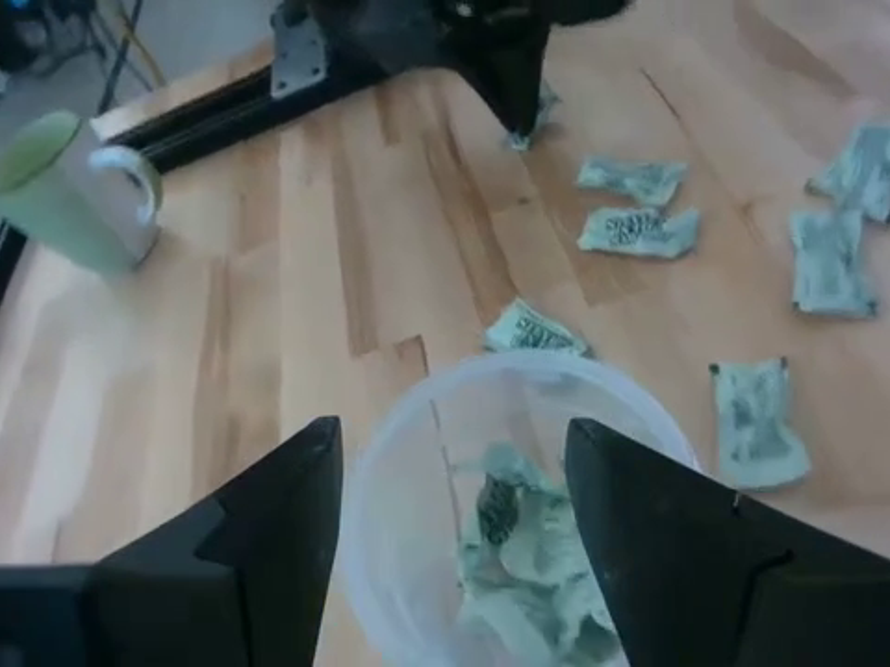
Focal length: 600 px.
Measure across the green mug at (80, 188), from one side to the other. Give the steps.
Actual span ~ 8.6 cm
Edge pixels: (44, 243), (110, 145)
Apparent span = sqrt((110 - 44)**2 + (243 - 145)**2) = 118 px
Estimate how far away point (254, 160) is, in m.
0.504
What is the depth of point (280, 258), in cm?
41.6
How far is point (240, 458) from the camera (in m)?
0.326
